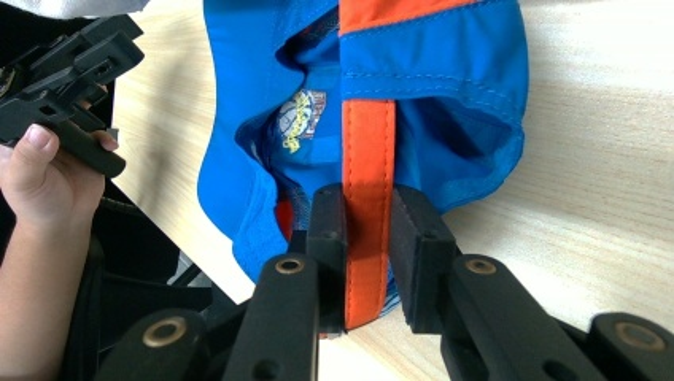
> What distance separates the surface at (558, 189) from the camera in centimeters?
12.7 cm
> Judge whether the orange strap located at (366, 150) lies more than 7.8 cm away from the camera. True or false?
True
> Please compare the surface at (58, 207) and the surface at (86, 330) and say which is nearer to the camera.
The surface at (58, 207)
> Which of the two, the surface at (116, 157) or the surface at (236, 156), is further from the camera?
The surface at (116, 157)
